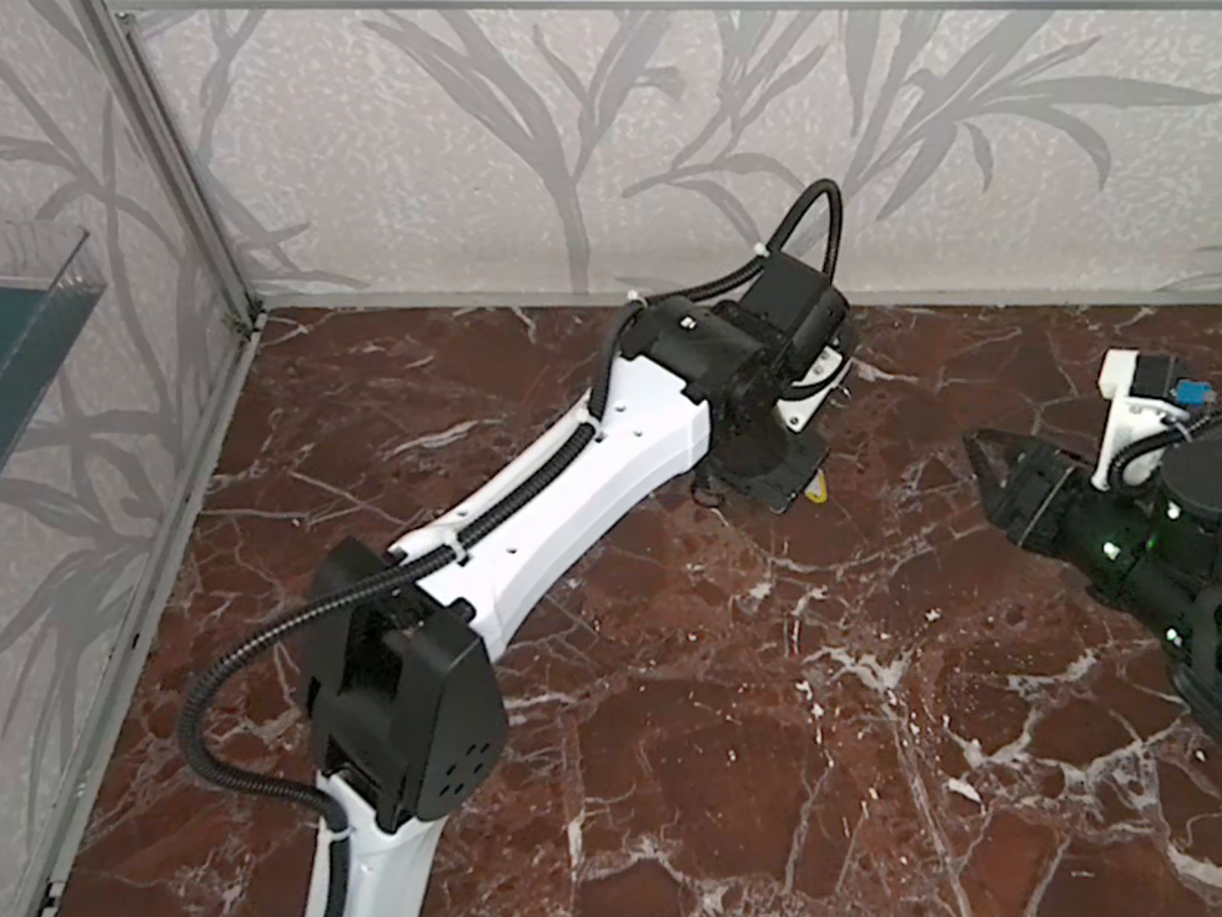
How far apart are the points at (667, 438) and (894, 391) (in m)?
0.616
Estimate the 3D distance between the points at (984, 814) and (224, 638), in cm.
67.4
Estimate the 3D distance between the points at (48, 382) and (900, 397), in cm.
77.7
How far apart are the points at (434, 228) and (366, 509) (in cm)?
32.9
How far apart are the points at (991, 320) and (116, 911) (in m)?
0.991
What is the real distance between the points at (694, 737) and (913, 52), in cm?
66.9
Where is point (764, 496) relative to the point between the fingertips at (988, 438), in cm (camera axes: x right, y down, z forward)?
-15.9, 4.1, 0.2
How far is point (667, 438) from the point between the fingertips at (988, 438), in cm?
28.6
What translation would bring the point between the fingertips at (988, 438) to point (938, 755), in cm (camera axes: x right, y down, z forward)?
-0.7, 27.0, 14.0
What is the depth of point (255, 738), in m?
0.914
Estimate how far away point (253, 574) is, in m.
1.020
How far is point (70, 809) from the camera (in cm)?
91.9
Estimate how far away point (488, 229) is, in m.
1.207
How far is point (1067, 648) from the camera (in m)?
0.977
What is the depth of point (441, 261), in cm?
123.4
